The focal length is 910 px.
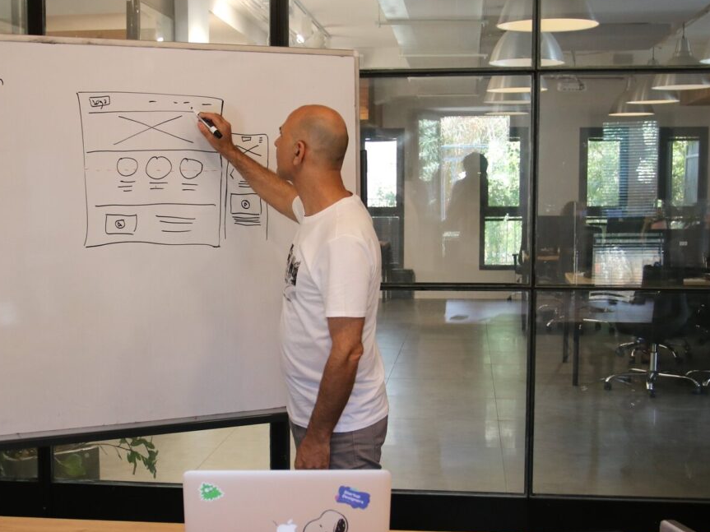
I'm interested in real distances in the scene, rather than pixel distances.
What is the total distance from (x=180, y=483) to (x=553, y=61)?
2.22 metres

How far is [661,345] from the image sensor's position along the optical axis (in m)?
3.53

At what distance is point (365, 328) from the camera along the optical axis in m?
2.42

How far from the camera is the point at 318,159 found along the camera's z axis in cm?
243

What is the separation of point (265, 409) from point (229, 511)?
1316 mm

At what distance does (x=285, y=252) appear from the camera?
9.56ft

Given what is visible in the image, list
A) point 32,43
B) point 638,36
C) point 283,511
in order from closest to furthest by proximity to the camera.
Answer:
point 283,511 → point 32,43 → point 638,36

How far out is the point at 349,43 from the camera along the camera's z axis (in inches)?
140

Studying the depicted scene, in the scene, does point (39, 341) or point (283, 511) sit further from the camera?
point (39, 341)

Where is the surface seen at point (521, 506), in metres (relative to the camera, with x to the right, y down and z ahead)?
(0.65, 0.95, 3.59)

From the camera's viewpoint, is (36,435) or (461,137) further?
(461,137)

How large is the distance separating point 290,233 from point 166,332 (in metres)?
0.51

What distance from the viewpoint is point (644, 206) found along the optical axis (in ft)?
11.5

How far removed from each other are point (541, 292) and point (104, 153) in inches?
69.3

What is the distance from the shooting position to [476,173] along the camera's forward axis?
3.58 m

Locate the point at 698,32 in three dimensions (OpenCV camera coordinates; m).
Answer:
(1.26, -0.86, 3.47)

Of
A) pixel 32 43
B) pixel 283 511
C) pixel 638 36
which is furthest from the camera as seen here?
pixel 638 36

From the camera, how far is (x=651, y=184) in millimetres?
3505

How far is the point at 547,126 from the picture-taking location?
11.6 ft

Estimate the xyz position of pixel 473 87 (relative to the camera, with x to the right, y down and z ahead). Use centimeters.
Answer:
(45, -68, 356)

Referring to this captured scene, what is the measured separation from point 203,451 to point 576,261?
1.67m

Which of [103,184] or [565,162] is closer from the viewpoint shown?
[103,184]

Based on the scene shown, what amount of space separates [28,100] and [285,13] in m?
1.27
